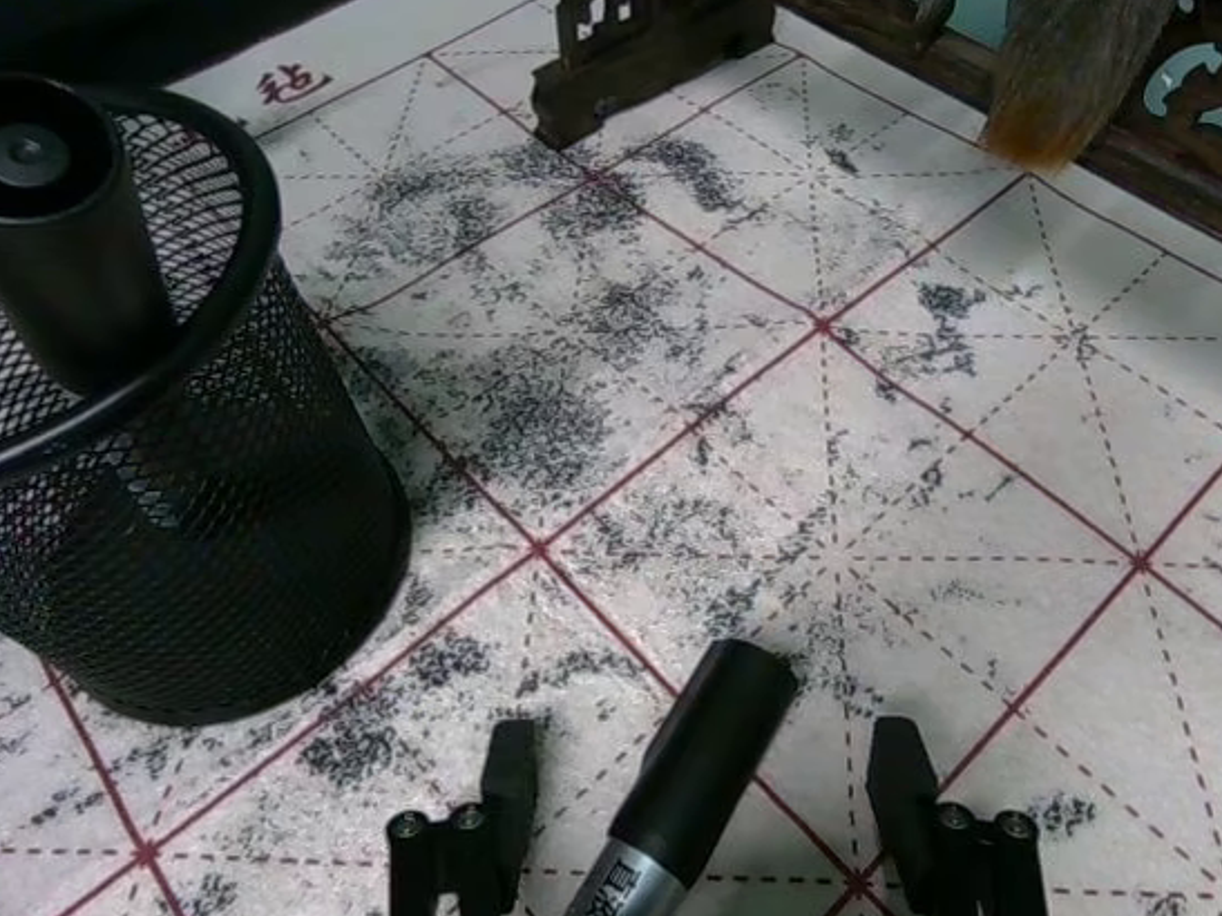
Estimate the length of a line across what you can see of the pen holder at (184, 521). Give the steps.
Actual size ≈ 12.5 cm
Edges: (180, 99), (180, 722)
Apparent size = 722 - 99 = 623 px
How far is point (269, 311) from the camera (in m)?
0.14
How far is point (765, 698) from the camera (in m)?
0.18
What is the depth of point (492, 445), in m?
0.23
